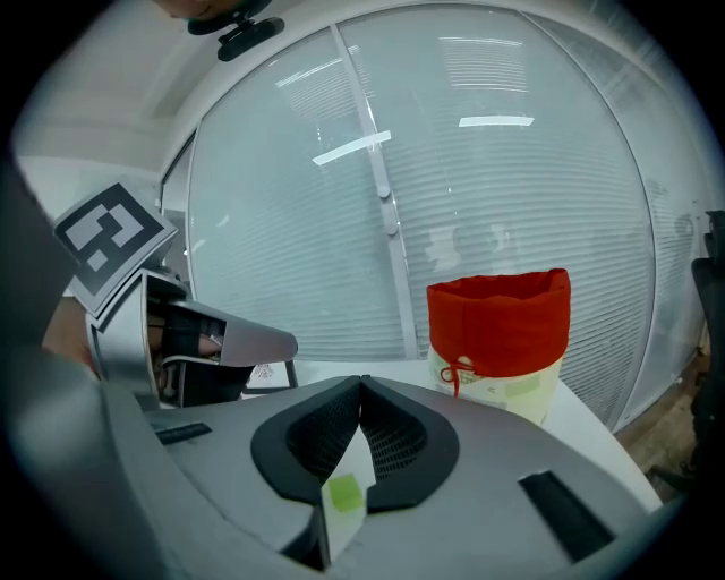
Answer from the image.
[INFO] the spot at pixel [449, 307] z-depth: 16cm
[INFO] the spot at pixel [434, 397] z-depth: 8cm
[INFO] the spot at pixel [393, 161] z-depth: 39cm
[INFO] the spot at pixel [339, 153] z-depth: 43cm
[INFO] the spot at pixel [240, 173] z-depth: 55cm
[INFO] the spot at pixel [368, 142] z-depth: 39cm
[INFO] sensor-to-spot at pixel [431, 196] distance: 38cm
